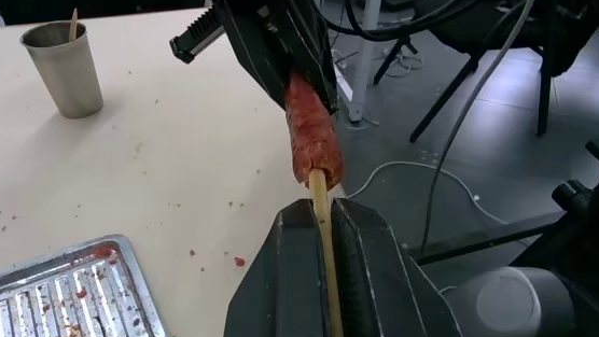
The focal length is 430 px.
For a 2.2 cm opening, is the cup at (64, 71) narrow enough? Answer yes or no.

No

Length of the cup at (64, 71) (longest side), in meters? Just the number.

0.096

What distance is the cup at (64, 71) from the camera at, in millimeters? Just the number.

416

